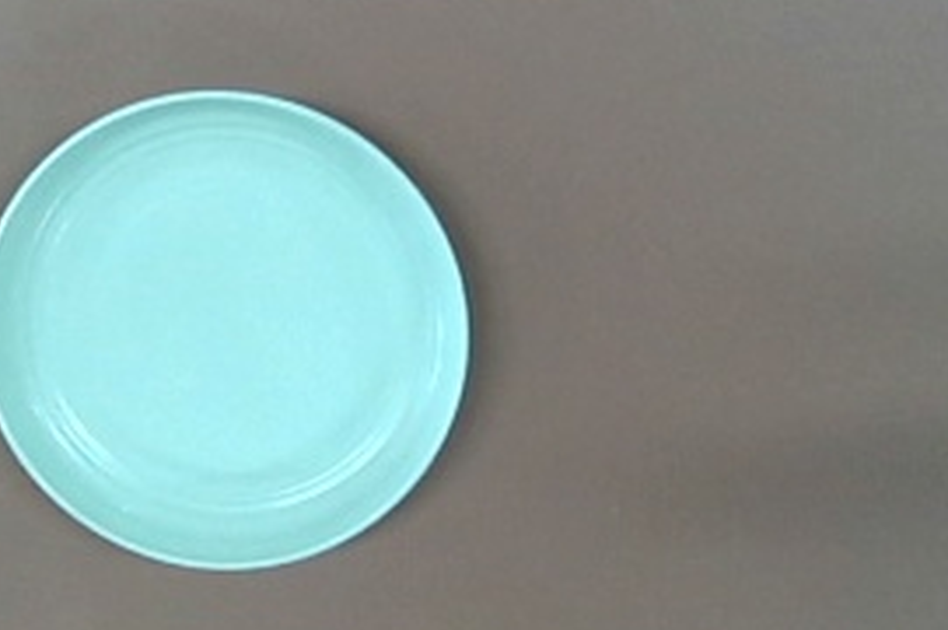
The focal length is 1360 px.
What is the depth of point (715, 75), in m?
0.537
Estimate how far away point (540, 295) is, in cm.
55.8
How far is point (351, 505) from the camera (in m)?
0.565
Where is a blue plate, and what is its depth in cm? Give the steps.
Pixel: (222, 302)
Edge pixels: (48, 157), (395, 503)
Size in pixels = sqrt((395 - 48)^2 + (503 - 157)^2) = 490 px
True size ≈ 19.8 cm
Depth = focal length * true size / size in pixels = 1360 * 19.8 / 490 = 55.0 cm
